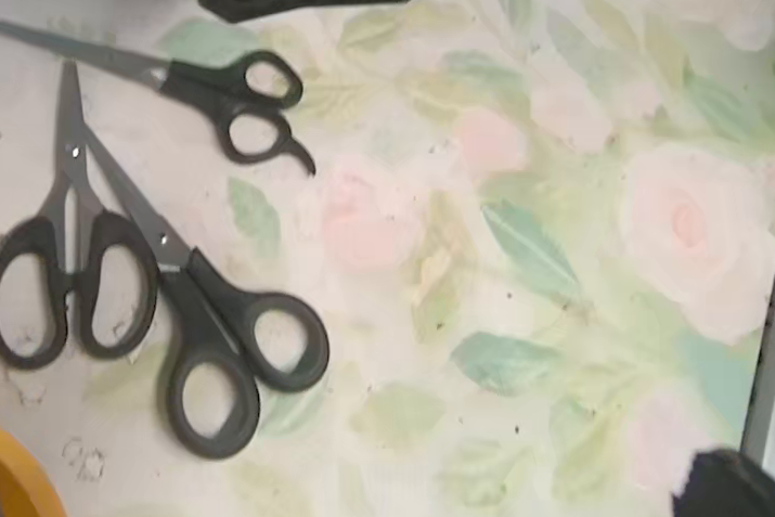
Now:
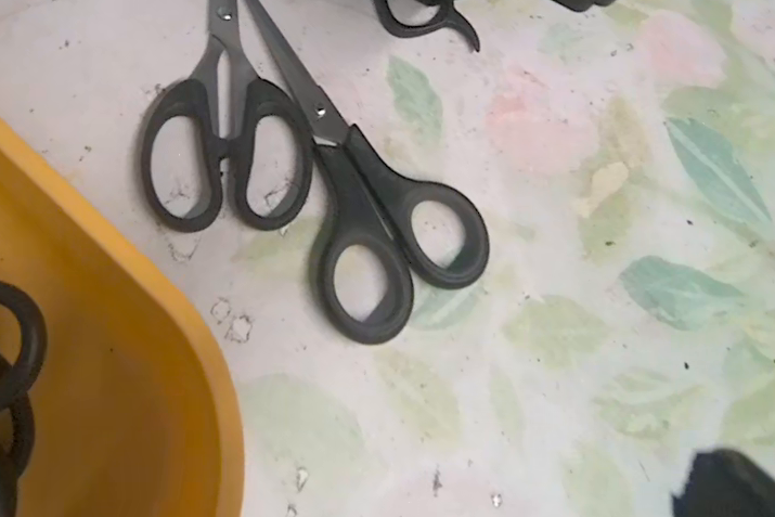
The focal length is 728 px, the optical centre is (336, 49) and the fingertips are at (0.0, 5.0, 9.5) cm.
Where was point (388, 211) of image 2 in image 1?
[232, 326]
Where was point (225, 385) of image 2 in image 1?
out of view
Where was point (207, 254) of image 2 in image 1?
[57, 395]
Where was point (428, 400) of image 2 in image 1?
[282, 505]
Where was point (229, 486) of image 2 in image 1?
out of view
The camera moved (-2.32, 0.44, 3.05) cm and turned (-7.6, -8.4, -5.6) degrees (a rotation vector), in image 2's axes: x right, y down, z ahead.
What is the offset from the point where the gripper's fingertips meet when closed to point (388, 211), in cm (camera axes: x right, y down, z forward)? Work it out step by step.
In image 1: (232, 326)
Lens distortion: small
Without the rotation = (232, 326) rotated by (7.6, 8.4, 5.6) degrees = (321, 212)
Parallax in x = 321 - 388 = -67 px
Pixels from centre = 321 - 336 = -15 px
Depth = (focal length · move right - pixels from centre · move ahead) / parallax = (728 · (-2.32) - (-15) · 3.05) / (-67) = (-1688.96 - (-45.75)) / (-67) = -1643.21 / (-67) = 24.5 cm
Right of the camera ≈ 1.8 cm
Down from the camera ≈ 5.1 cm
From the fingertips = (right, down, depth) - fingertips = (1.8, 5.1, 24.5) - (0.0, 5.0, 9.5) = (1.8, 0.1, 15.0) cm
Between the fingers? no
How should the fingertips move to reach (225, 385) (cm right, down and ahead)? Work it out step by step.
In image 1: out of view, so can't triangulate
Depth ≈ 16.5 cm
Right of the camera ≈ -2.5 cm
Down from the camera ≈ 7.1 cm
From the fingertips = (right, down, depth) - fingertips = (-2.5, 7.1, 16.5) - (0.0, 5.0, 9.5) = (-2.5, 2.1, 7.0) cm
Between the fingers? no
